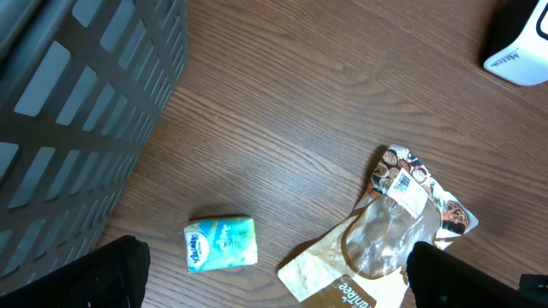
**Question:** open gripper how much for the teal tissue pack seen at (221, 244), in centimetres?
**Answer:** 7.3 cm

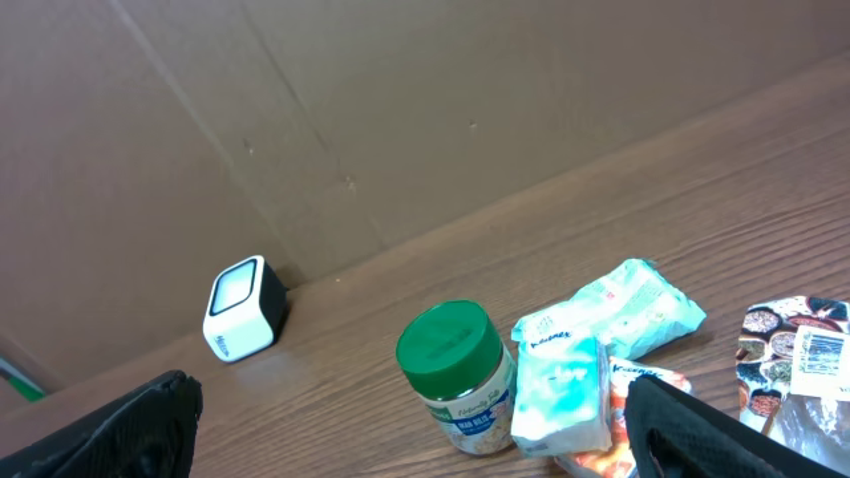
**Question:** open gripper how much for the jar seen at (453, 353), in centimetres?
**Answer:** 6.2 cm

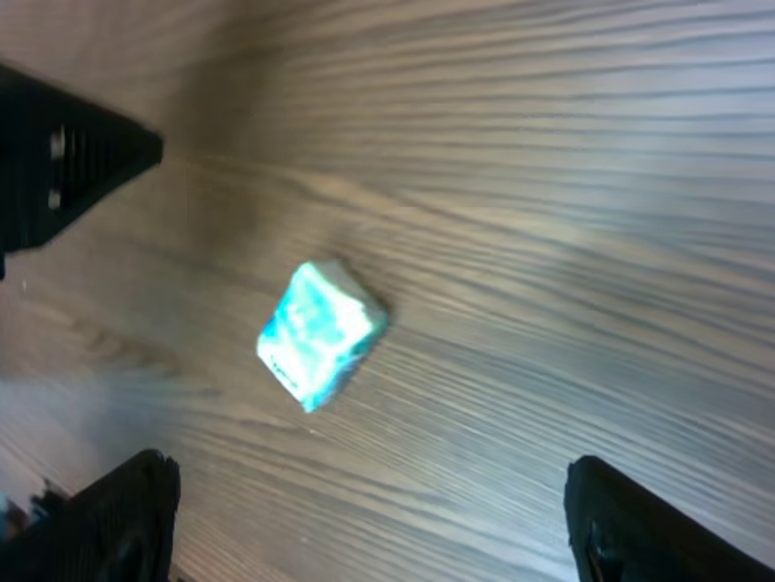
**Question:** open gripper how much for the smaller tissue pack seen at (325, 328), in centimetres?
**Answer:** 7.2 cm

